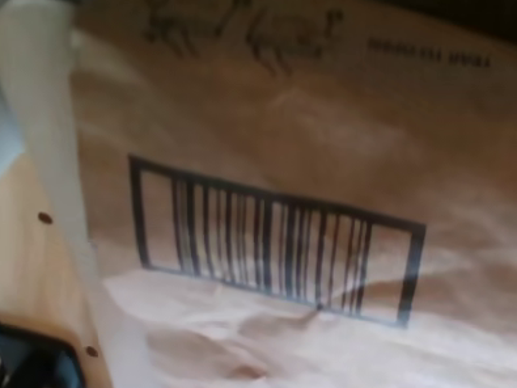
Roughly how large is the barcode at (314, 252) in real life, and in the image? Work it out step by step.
Physical size ≈ 7.7 cm
Edges: (131, 210), (418, 277)
Apparent size = √((418 − 131)² + (277 − 210)²) = 295 px
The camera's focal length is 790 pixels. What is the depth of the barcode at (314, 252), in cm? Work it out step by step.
Depth = focal length × physical size ÷ apparent size = 790 × 7.7 ÷ 295 = 20.6 cm
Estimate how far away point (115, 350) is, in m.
0.306
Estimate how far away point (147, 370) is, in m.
0.303
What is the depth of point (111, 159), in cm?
20.0
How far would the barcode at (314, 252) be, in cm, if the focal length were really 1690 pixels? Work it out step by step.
Depth = focal length × physical size ÷ apparent size = 1690 × 7.7 ÷ 295 = 44.1 cm
